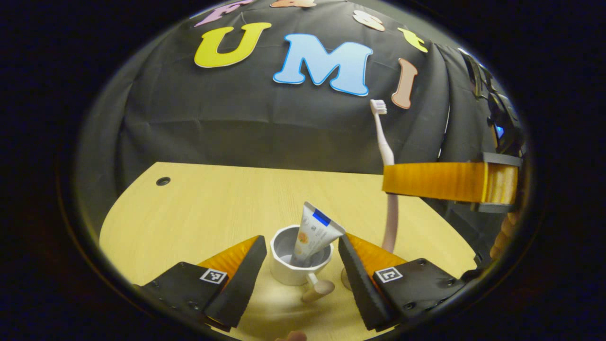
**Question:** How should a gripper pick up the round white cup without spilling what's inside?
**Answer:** Grip it gently and keep it upright.

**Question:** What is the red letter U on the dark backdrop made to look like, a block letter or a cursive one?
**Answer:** The U is yellow, not red; it's a block letter.

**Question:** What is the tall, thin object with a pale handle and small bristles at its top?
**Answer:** It is a toothbrush.

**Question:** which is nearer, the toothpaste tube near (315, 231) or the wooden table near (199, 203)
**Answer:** toothpaste tube

